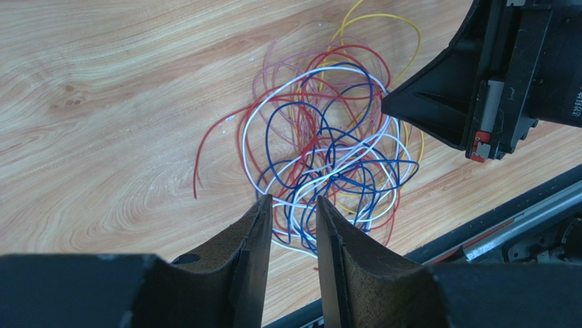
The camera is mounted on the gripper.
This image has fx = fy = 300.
From the camera, how far is the point at (16, 98)? about 22.3 cm
I want to know how far the point at (283, 75) is from the camera. about 26.4 cm
How far is the point at (195, 91) away from the point at (180, 26)? about 5.2 cm
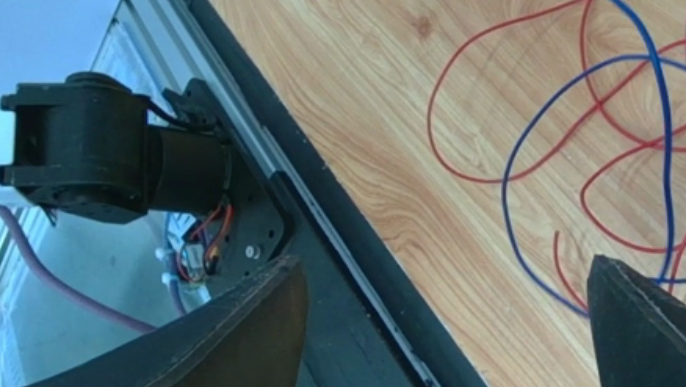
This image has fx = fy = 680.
From the camera, how far is the point at (126, 66)? about 72.9 cm
I want to know how far the point at (279, 339) is from the camera. about 12.9 cm
How far is the point at (77, 345) away from the point at (27, 155)? about 35.6 cm
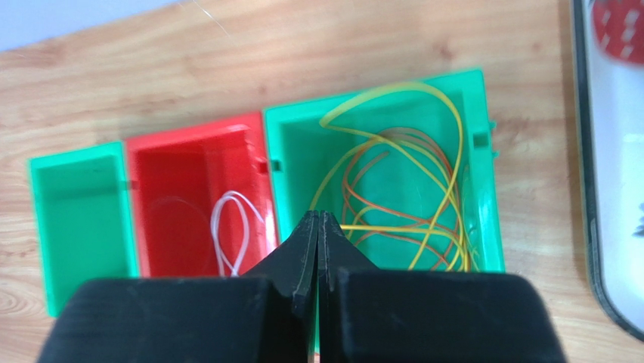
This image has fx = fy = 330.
From the camera, how far is the point at (167, 20)? about 31.9 cm
I want to know how far the point at (338, 187) is from the camera. about 25.7 cm
How far is the point at (298, 144) away from the point at (167, 20)? about 22.2 cm
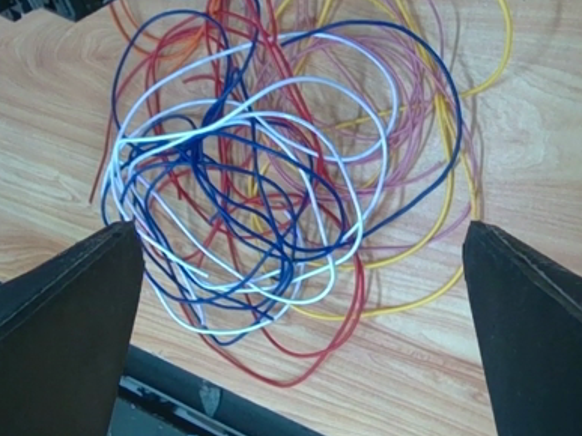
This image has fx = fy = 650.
From the camera, how far is the point at (403, 253)? about 29.5 cm
I want to know how far the point at (439, 193) is from the camera. about 28.0 cm
How far is the point at (439, 193) away from the point at (92, 74)? about 21.8 cm
